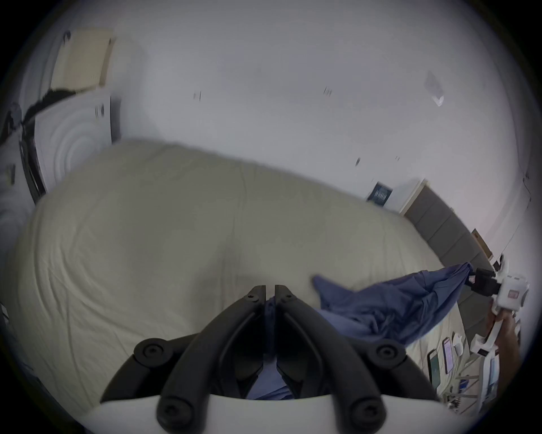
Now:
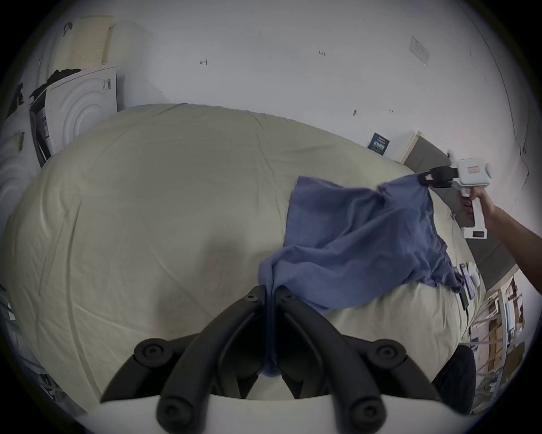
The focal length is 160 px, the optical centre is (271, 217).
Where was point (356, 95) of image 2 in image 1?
[358, 146]
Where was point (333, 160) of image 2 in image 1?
[317, 255]
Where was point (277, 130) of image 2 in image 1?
[263, 211]
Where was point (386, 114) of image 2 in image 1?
[389, 163]
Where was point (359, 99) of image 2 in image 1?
[361, 150]
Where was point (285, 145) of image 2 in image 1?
[266, 243]
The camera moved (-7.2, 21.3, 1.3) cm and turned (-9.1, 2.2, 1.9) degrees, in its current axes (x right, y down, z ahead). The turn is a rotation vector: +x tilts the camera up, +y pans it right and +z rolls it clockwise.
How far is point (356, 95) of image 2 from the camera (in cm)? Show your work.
Match in image 1: (358, 146)
Lens distortion: too large to triangulate
Estimated depth ≈ 72.4 cm
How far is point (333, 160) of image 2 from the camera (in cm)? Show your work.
Match in image 1: (317, 255)
Lens distortion: too large to triangulate
Estimated depth ≈ 45.8 cm
